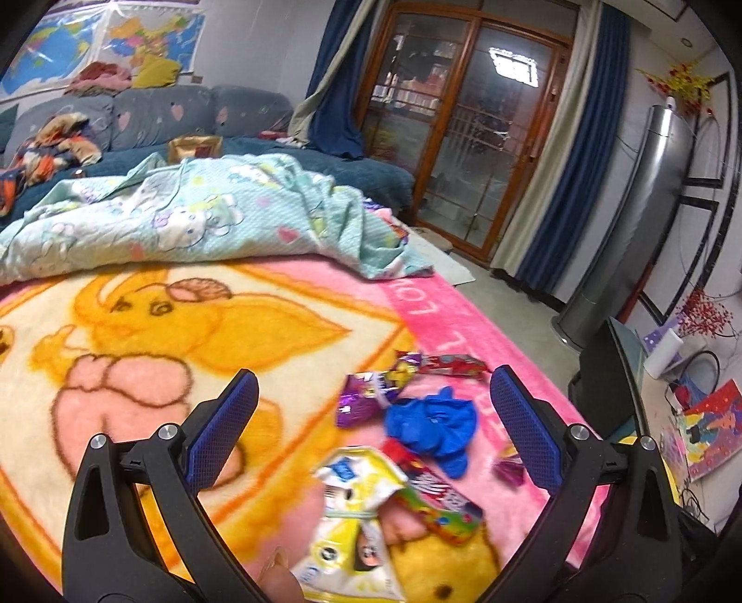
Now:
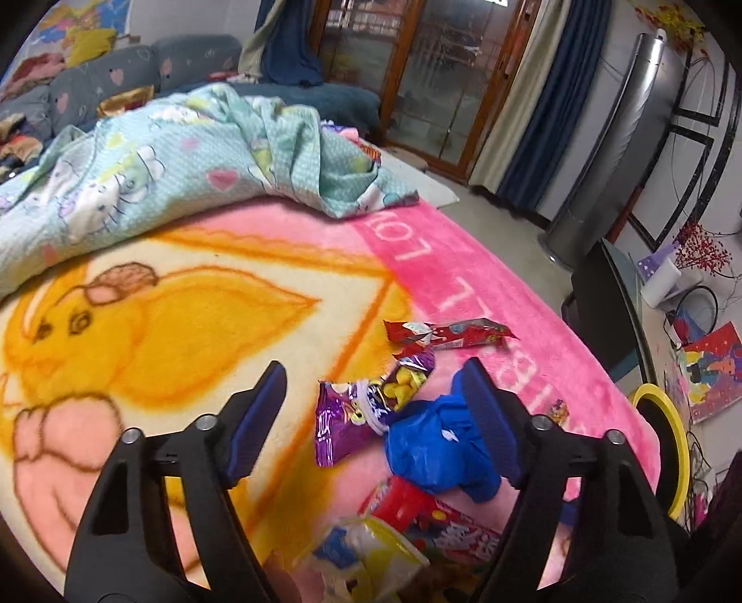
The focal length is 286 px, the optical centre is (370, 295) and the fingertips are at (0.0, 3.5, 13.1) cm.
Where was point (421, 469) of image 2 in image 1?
[408, 433]
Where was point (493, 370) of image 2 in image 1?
[473, 395]
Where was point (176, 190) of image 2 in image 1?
[251, 234]
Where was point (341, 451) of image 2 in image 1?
[354, 417]
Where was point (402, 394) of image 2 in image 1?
[400, 378]
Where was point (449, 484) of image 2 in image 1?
[426, 451]
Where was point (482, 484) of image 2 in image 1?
[452, 458]
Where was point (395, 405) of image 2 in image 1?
[395, 385]
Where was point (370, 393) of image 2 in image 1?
[380, 378]
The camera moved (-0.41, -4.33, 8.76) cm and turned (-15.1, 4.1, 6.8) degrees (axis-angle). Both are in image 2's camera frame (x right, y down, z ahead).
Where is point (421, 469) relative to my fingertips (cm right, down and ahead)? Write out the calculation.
In image 1: (408, 433)
Lens distortion: too large to triangulate
Depth by eye ≈ 12.2 cm
Right of the camera ≈ 2.5 cm
Down from the camera ≈ 8.7 cm
From the fingertips = (right, down, depth) - fingertips = (2.5, 8.7, 12.2) - (0.0, 3.5, 13.1) = (2.5, 5.2, -0.9) cm
Between the fingers? no
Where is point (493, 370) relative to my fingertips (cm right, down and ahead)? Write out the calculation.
In image 1: (473, 395)
Lens distortion: small
Corrected for the turn = (473, 395) rotated by (15.1, -4.1, -6.8) degrees = (452, 304)
Parallax in y = 304 - 370 = -66 px
Pixels from centre = 304 - 295 = 9 px
Depth = (focal length * move down - pixels from centre * move ahead) / parallax = (286 * (-4.33) - 9 * 8.76) / (-66) = (-1238.38 - 78.84) / (-66) = -1317.22 / (-66) = 20.0 cm
Right of the camera ≈ 9.5 cm
Down from the camera ≈ 5.8 cm
From the fingertips = (right, down, depth) - fingertips = (9.5, 5.8, 20.0) - (0.0, 3.5, 13.1) = (9.5, 2.3, 6.9) cm
Between the fingers? no
